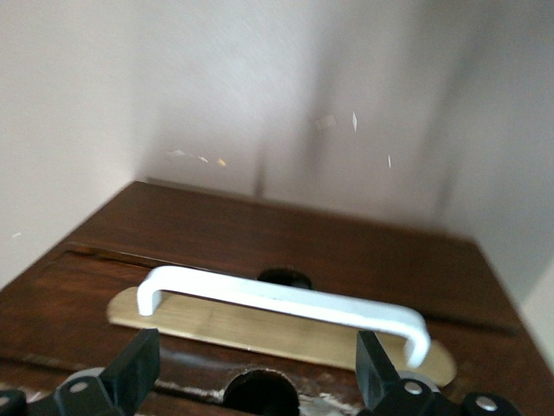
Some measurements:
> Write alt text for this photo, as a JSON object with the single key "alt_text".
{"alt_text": "A white handle on a tan, round-ended plate against dark brown wood, with black gripper fingers in the foreground and a scuffed pale wall behind."}
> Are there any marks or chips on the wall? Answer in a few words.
Yes, a few small ones.
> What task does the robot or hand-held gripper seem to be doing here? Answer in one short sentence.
It seems to be reaching for a handle, perhaps to pull something open.
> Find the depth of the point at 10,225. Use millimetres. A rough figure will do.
~394 mm
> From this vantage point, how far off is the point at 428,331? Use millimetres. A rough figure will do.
~207 mm
